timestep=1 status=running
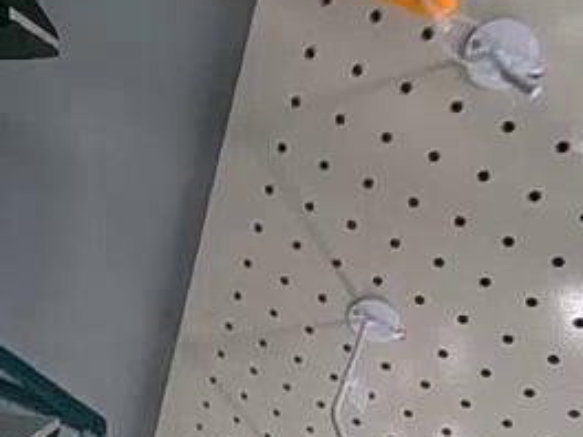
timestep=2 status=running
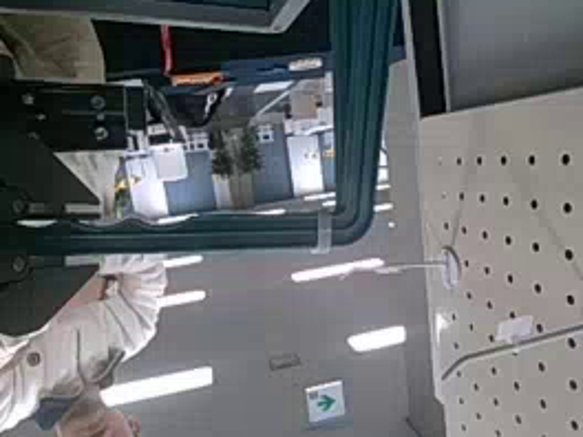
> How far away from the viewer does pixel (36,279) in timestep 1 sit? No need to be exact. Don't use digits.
Four hundred fifty-seven millimetres
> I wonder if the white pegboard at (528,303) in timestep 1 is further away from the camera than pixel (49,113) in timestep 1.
No
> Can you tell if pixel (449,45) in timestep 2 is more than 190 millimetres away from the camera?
Yes
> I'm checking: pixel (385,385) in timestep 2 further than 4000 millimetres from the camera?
No
